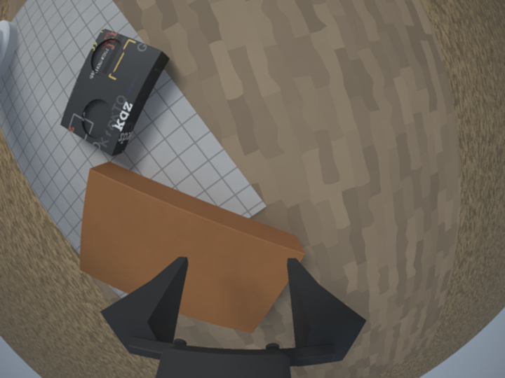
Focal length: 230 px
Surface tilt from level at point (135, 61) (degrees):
0
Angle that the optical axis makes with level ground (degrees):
73
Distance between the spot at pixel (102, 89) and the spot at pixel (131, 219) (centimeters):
12.2
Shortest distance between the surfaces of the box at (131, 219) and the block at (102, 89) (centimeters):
1.4
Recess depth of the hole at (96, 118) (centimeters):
0.4
